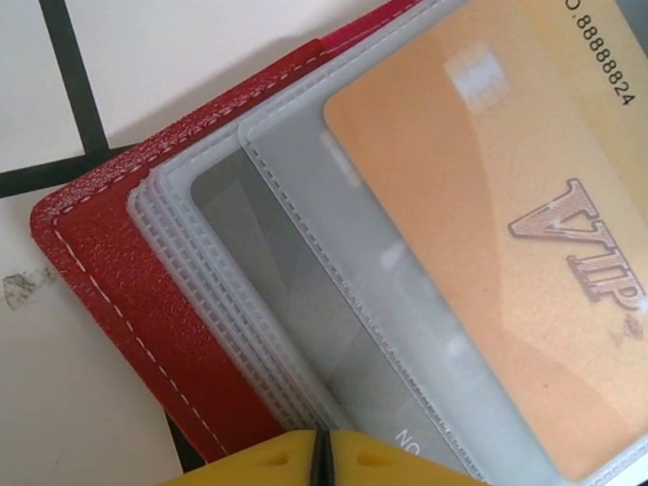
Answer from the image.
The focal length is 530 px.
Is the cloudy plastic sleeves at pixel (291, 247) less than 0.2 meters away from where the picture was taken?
Yes
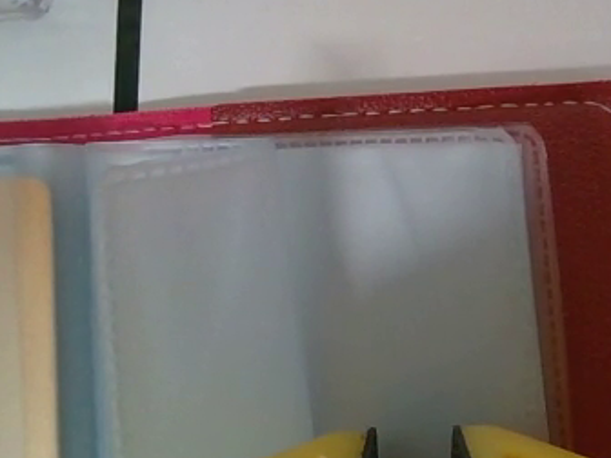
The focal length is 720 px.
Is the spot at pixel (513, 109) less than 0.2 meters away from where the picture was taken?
Yes
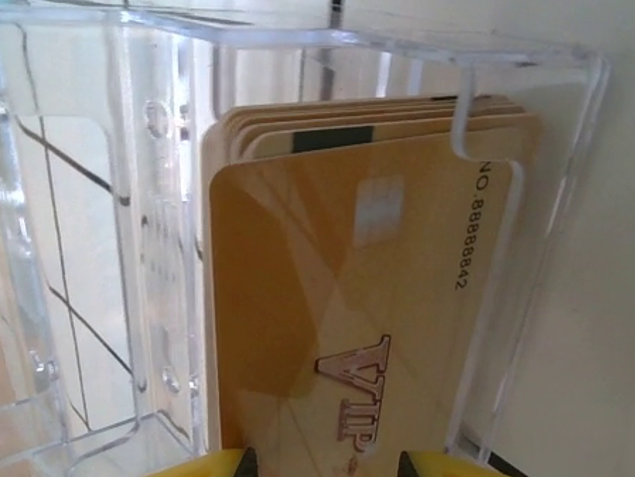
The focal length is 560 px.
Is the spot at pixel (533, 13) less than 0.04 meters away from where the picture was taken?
No
